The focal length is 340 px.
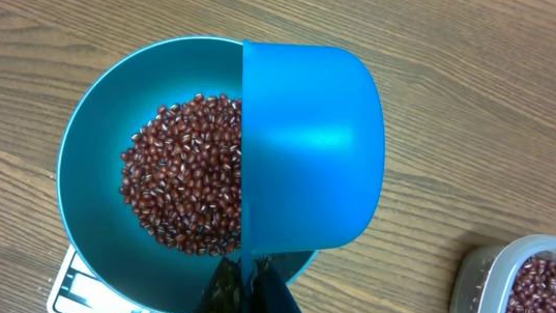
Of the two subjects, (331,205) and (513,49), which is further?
(513,49)

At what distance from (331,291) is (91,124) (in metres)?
0.24

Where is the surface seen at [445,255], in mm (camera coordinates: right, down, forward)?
(153, 91, 317)

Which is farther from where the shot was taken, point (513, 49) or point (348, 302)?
point (513, 49)

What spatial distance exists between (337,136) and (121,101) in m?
0.18

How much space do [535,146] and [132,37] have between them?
400mm

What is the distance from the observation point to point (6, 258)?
0.27 meters

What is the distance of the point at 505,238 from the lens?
1.069 feet

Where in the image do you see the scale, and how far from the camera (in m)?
(84, 294), 0.259 m

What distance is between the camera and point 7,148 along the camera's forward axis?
27.8cm

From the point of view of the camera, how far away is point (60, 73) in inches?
11.47

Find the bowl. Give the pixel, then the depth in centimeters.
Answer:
(94,126), 21.1 centimeters

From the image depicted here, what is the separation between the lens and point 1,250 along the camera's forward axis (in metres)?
0.27

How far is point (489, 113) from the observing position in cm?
33.7

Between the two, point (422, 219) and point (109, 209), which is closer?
point (109, 209)

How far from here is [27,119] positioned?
0.28 m

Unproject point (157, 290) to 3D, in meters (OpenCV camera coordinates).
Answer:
(-0.074, 0.083, 0.203)

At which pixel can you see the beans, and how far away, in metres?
[187, 179], 0.241 metres

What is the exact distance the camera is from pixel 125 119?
0.779 feet

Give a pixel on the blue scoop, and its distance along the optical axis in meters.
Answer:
(311, 147), 0.094 meters

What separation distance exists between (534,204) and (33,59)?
48.7 cm
